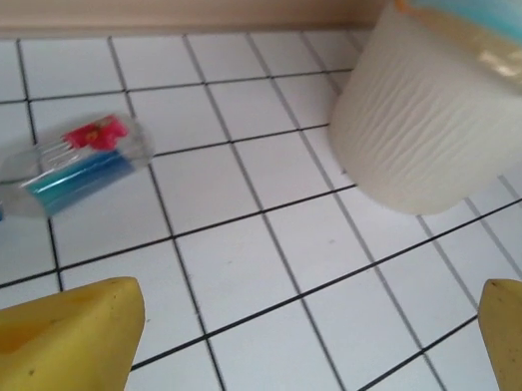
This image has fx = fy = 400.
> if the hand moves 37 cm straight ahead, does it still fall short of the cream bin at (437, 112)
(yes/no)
no
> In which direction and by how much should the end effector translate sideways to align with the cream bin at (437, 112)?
right by 120 mm
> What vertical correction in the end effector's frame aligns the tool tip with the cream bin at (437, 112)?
down by 56 mm
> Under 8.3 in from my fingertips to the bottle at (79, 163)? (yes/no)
no
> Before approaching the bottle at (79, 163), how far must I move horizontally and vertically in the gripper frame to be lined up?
left by 211 mm / down by 96 mm
